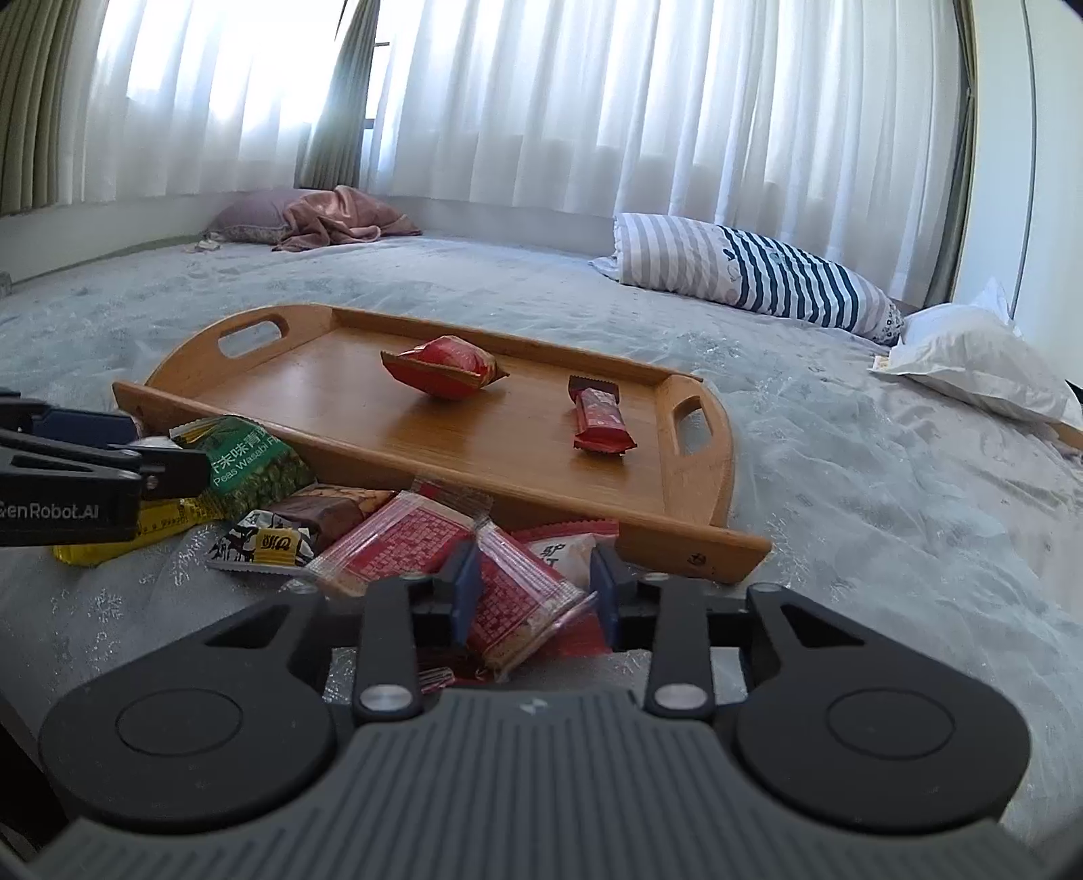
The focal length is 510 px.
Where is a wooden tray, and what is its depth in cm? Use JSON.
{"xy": [317, 386], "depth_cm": 32.7}
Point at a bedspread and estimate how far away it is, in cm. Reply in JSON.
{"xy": [922, 514], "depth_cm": 29.6}
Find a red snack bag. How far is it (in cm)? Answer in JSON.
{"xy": [449, 367], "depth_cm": 29.7}
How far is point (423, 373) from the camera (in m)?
0.304
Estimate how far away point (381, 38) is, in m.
1.415
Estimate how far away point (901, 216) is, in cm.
137.9
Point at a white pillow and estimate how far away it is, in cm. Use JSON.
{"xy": [956, 349], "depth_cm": 71.6}
